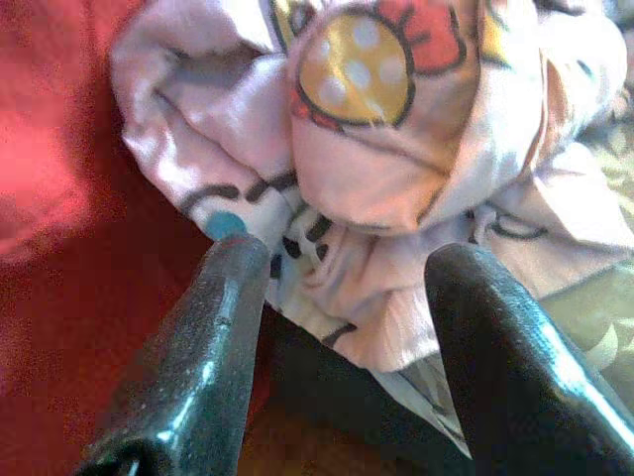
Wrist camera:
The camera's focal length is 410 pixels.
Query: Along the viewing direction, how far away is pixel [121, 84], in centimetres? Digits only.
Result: 21.7
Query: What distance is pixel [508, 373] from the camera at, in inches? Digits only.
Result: 2.5
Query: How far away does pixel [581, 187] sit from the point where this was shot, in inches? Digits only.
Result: 8.6
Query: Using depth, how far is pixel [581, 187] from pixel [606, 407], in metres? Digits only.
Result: 0.200
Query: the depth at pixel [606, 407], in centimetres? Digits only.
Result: 5.5
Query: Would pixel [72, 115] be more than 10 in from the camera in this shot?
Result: no
